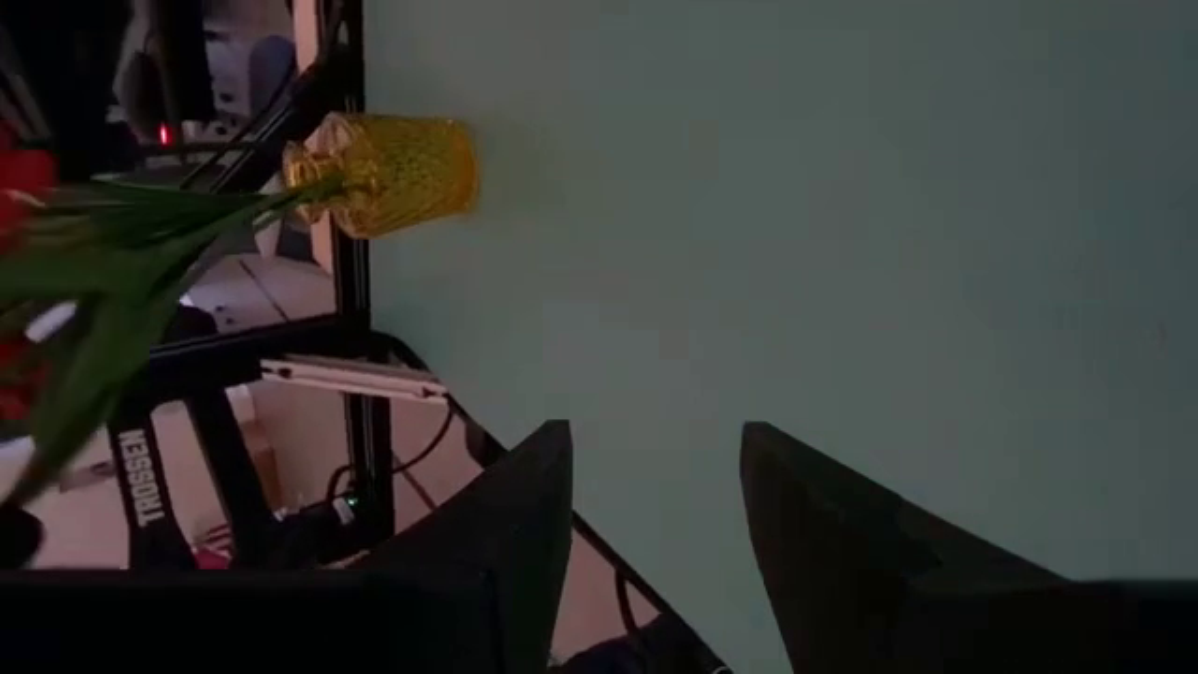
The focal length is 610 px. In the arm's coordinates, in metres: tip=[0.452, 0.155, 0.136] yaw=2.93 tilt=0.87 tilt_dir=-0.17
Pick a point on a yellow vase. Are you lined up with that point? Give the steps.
Yellow vase: at (384, 173)
Spot straight below the gripper: (968, 293)
Gap right in the image ≈ -0.276 m
Gap up in the image ≈ 0.014 m
Image right, in the arm's axes = (cos(yaw), sin(yaw)) = (cos(2.93), sin(2.93)) = (-0.978, 0.210)
Image up, in the arm's axes = (-sin(yaw), cos(yaw)) = (-0.210, -0.978)
Move = gap right × image right + gap up × image up = -0.276 × (-0.978, 0.210) + 0.014 × (-0.210, -0.978) = (0.267, -0.072) m
Goal = tip + move = (0.452, 0.155) + (0.267, -0.072) = (0.719, 0.083) m
Length of the move = √(0.267² + (-0.072)²) = 0.277 m
Lined up (within 0.02 m)? 0.277 ≥ 0.02, so no
